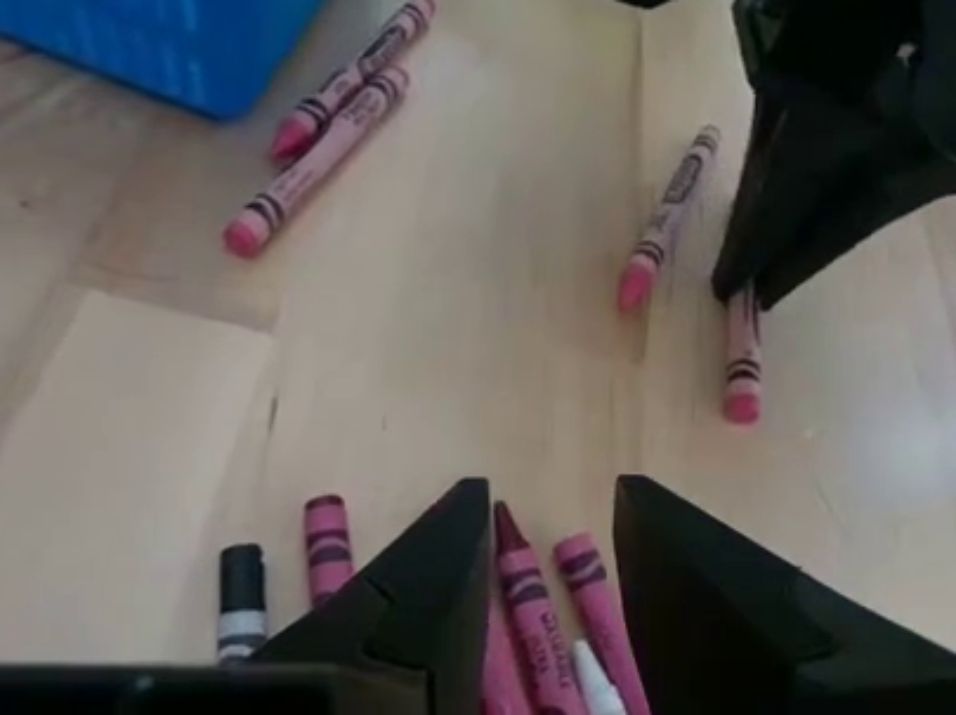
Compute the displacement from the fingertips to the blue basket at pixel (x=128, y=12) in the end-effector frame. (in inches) 3.8 inches left, 2.8 inches up and 4.0 inches forward, relative to the hand.
